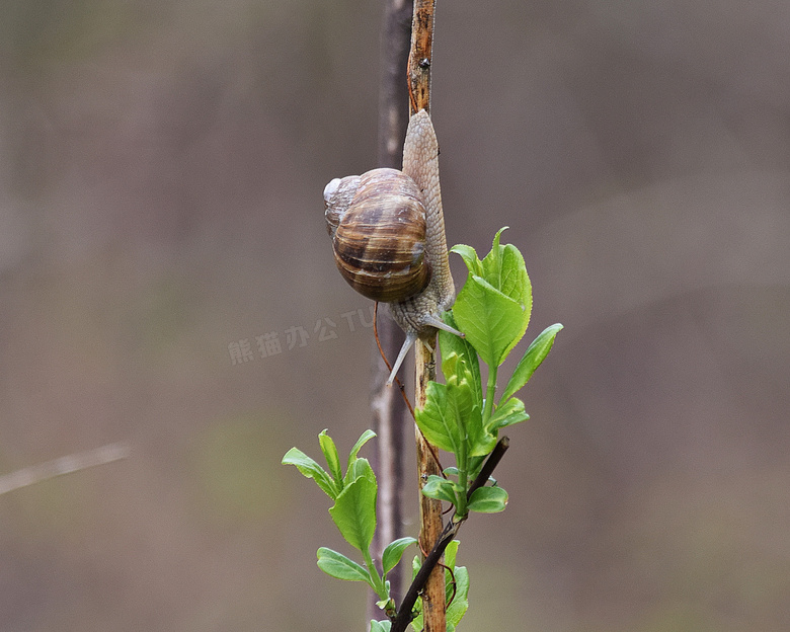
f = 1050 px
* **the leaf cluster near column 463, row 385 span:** 0.083 meters
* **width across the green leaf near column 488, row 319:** 0.018 meters
